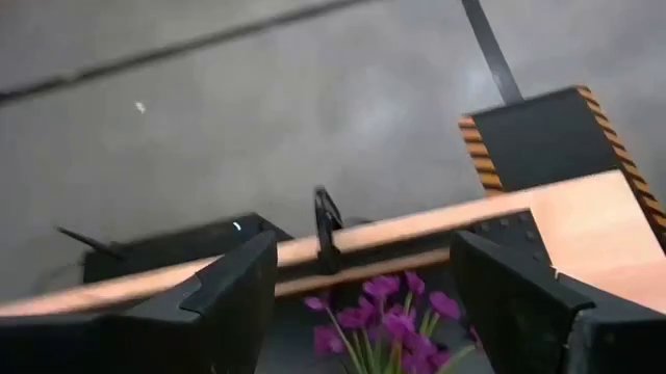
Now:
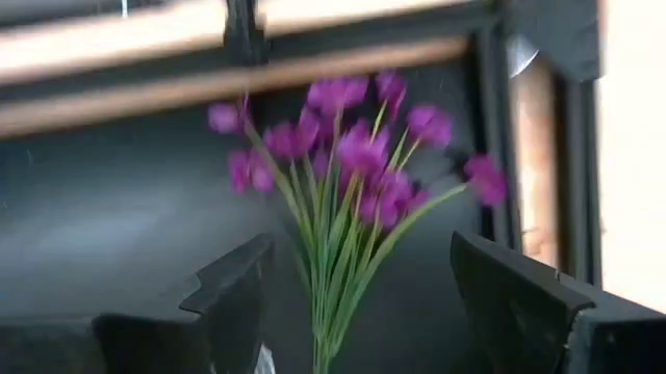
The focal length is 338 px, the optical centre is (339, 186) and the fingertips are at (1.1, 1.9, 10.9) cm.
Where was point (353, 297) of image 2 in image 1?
out of view
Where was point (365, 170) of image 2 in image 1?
[401, 335]
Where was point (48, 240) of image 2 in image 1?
out of view
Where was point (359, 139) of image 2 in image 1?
[396, 314]
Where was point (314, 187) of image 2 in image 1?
[370, 349]
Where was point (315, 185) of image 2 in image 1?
[370, 347]
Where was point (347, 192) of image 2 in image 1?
[391, 352]
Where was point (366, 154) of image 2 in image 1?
[401, 323]
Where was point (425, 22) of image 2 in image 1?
[429, 242]
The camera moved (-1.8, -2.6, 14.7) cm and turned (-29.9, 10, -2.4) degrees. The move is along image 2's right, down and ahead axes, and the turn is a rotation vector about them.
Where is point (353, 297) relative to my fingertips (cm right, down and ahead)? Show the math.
Match in image 1: out of view, so can't triangulate
Depth by eye ~ 24.0 cm
Right of the camera = (x - centre x) * depth / focal length = (353 - 339) * 24.0 / 338 = 1.0 cm
Down from the camera = (y - centre y) * depth / focal length = (297 - 186) * 24.0 / 338 = 7.9 cm
Offset = (right, down, depth) - fingertips = (1.0, 7.9, 24.0) - (1.1, 1.9, 10.9) = (-0.1, 6.0, 13.1) cm
If I closed now, would that point be between the fingertips? no
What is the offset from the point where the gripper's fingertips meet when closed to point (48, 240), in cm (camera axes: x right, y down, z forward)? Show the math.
Match in image 1: out of view, so can't triangulate
Depth by eye ~ 24.3 cm
Right of the camera ~ -21.2 cm
Down from the camera ~ 3.9 cm
Offset = (right, down, depth) - fingertips = (-21.2, 3.9, 24.3) - (1.1, 1.9, 10.9) = (-22.3, 2.0, 13.4) cm
If I closed now, would that point be between the fingertips? no
